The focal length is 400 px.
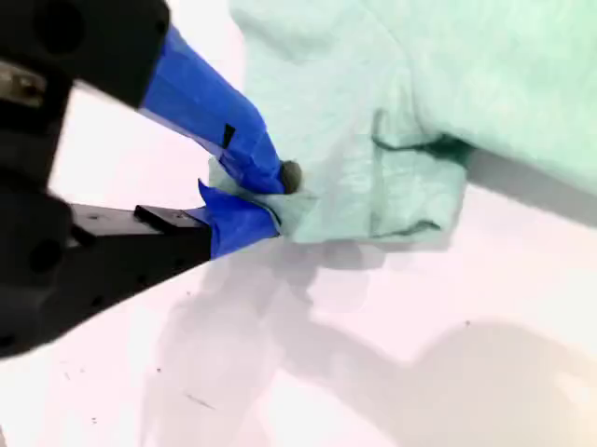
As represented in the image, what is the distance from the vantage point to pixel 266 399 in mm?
149

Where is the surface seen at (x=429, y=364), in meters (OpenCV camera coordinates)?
(0.031, 0.046, 0.113)

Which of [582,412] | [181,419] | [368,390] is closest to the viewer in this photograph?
[582,412]

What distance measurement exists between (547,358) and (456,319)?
0.075ft

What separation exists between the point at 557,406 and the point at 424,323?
0.119ft

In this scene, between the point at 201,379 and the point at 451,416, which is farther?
the point at 201,379

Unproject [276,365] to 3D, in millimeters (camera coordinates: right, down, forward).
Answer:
(-16, 62, 151)

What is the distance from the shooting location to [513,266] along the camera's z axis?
0.11m

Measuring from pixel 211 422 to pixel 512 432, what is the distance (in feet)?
0.39

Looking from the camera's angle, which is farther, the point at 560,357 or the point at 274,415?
the point at 274,415

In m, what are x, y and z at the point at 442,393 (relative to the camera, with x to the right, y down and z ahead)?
(0.032, 0.052, 0.108)

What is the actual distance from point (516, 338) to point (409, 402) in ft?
0.12

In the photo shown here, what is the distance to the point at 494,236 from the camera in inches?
4.42

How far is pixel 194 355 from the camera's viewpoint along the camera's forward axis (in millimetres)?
186

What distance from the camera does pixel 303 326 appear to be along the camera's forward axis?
0.15 m

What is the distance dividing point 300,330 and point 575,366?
0.09 meters

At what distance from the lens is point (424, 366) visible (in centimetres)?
11.3

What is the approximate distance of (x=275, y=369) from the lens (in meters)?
0.15

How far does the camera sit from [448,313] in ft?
0.37

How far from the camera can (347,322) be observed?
0.446 feet

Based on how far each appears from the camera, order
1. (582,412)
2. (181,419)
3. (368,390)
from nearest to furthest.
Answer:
(582,412) < (368,390) < (181,419)

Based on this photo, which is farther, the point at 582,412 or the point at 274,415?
the point at 274,415

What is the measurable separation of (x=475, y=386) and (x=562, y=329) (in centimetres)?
2.6
